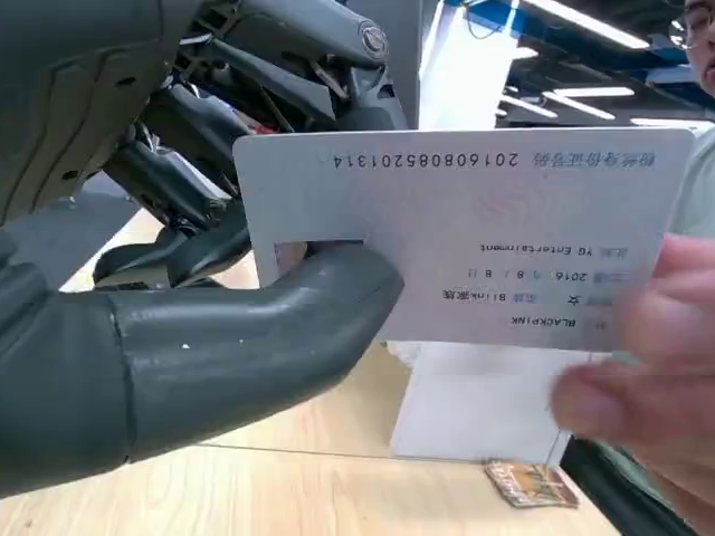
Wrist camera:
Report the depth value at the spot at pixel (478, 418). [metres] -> 0.48 metres
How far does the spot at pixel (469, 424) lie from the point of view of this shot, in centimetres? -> 48 centimetres
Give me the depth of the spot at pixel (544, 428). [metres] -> 0.50 metres
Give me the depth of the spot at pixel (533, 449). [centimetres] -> 50 centimetres
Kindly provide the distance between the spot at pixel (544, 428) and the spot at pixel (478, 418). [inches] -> 3 inches
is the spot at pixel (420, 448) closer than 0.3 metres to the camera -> Nope
